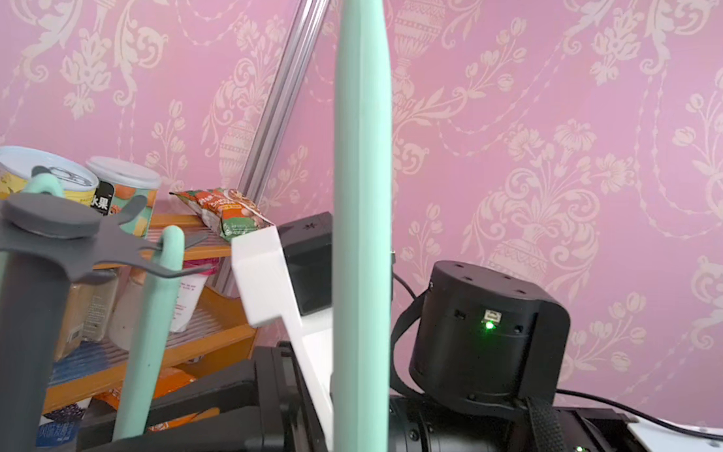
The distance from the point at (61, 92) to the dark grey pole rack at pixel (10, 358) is 45.9cm.
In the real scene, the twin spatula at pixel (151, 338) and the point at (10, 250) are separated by 6.3cm, point to point.
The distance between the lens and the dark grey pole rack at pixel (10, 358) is 13.9cm.
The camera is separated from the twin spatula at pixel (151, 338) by 17.2cm.
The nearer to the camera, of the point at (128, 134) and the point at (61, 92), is the point at (61, 92).
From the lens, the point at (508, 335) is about 21.0cm away.
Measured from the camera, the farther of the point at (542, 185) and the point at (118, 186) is the point at (542, 185).
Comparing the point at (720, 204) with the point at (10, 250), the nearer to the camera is the point at (10, 250).
